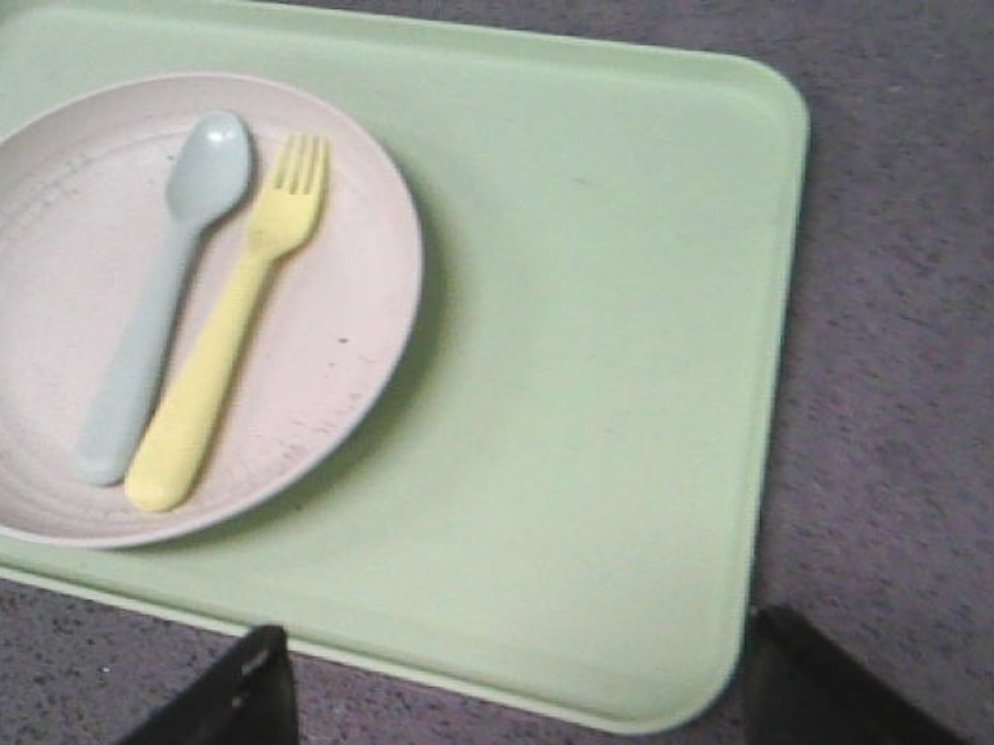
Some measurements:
If someone blew on the plate at [34, 250] from the side facing away from the middle of the photo, which way would it drift in the image, right or left?
Answer: right
If someone blew on the plate at [34, 250] from the side facing away from the middle of the photo, which way would it drift in the image, left or right?
Answer: right
